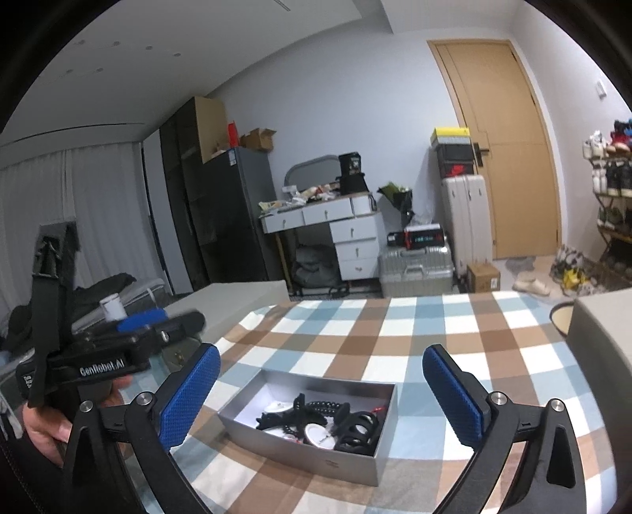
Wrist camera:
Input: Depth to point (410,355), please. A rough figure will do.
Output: 36 cm
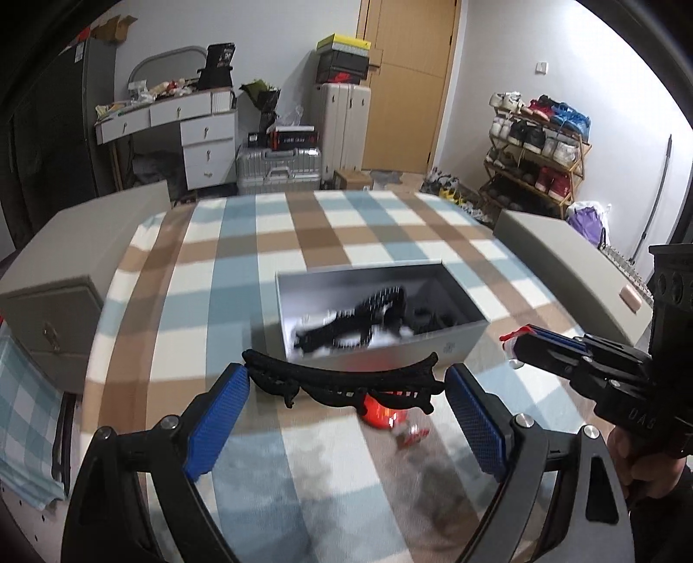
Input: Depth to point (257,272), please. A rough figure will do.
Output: 33 cm
